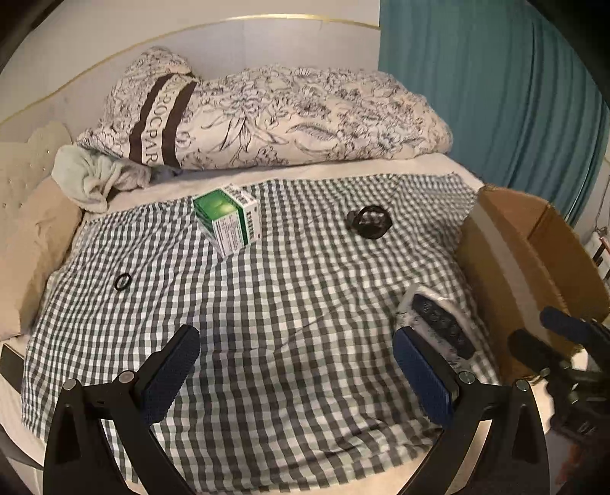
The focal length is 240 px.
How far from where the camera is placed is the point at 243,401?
21.6cm

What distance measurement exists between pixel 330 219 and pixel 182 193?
1.240 feet

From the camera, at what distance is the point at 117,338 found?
0.255m

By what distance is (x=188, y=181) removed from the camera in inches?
22.39

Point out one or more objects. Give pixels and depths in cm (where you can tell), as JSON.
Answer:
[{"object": "folded floral duvet", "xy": [275, 118], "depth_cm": 48.8}, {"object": "pale green cloth", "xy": [91, 175]}, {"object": "checkered cloth", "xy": [286, 289], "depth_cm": 32.2}, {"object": "small black ring", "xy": [123, 281]}, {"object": "teal curtain", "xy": [495, 95]}]

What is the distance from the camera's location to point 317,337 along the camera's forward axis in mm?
269

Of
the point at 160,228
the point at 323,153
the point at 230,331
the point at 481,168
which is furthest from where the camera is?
the point at 481,168

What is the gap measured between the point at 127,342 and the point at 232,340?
16.3cm

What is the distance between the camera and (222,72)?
843 millimetres

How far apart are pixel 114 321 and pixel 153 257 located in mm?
137

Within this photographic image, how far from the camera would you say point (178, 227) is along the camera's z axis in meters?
0.414

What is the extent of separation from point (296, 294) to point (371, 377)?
0.482 feet

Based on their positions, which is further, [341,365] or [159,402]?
[341,365]

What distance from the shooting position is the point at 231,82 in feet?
1.937

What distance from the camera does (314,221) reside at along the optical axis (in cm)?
41.4

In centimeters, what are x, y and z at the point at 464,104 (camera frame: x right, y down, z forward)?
(123.2, -114.7, 109.3)

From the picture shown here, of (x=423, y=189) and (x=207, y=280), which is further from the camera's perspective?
(x=423, y=189)

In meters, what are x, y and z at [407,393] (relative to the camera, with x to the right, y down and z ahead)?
(0.126, 0.150, 0.213)
